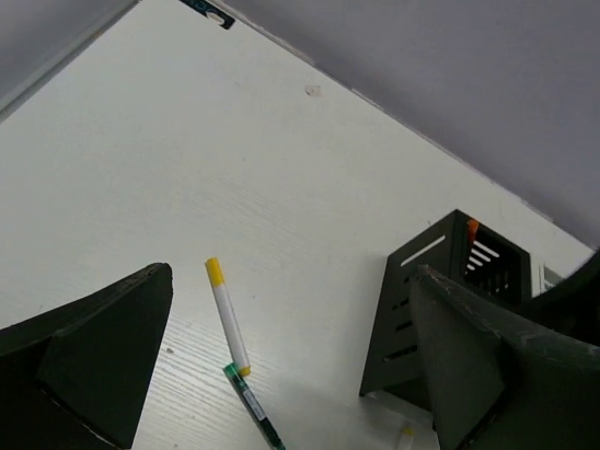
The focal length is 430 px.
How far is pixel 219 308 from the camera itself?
0.433 meters

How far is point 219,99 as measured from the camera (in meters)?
0.566

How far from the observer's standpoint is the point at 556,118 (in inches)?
26.35

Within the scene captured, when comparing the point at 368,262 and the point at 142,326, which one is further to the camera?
the point at 368,262

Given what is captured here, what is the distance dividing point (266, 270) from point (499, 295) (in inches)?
10.25

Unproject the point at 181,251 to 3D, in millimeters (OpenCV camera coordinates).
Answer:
(-123, 27, 445)

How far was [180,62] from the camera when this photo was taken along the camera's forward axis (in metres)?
0.566

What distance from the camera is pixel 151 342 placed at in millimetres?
132

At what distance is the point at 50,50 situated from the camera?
50.8 cm

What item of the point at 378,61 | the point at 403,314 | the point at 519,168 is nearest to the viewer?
the point at 403,314

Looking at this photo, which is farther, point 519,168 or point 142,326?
point 519,168

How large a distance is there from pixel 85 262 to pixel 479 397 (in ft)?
1.282

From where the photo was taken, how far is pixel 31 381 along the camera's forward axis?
0.247 feet

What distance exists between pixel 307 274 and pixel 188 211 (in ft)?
0.494

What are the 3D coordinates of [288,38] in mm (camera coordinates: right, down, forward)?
(-19, -305, 704)

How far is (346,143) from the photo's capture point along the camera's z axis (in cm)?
63.4

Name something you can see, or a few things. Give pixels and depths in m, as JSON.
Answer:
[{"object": "green pen", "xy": [257, 419], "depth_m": 0.396}, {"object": "yellow-capped white pen", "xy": [228, 315], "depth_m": 0.428}]

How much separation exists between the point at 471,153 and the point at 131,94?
569 millimetres
